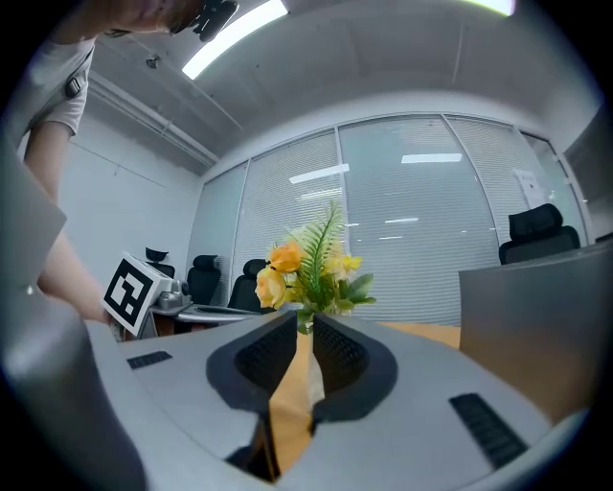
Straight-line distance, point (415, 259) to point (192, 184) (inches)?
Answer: 119 in
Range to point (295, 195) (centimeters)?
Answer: 119 cm
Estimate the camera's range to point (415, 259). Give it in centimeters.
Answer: 76 cm
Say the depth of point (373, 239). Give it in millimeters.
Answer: 882 mm
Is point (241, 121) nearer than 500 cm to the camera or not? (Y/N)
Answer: Y
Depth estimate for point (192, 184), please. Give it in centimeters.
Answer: 193 cm
